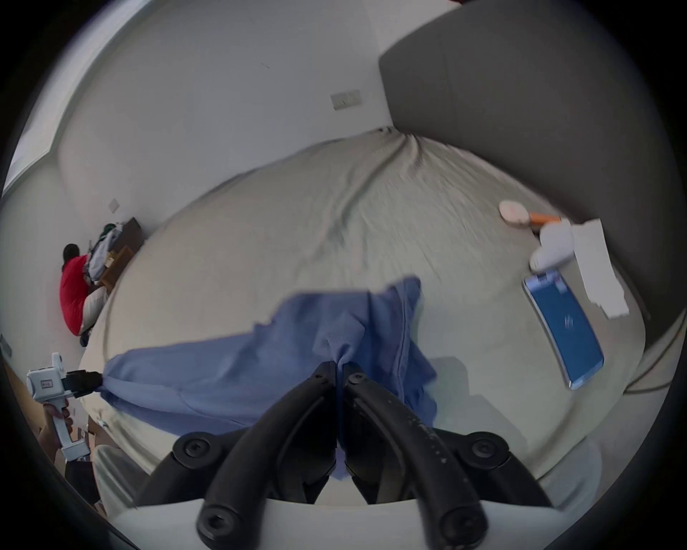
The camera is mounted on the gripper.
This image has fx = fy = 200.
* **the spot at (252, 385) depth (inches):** 7
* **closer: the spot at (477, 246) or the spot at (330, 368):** spot at (330, 368)
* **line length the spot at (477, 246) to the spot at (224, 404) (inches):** 15
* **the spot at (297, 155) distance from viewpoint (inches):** 40
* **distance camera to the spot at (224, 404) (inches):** 7
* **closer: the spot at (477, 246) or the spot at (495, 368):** spot at (495, 368)
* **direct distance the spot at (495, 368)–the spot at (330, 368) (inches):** 7
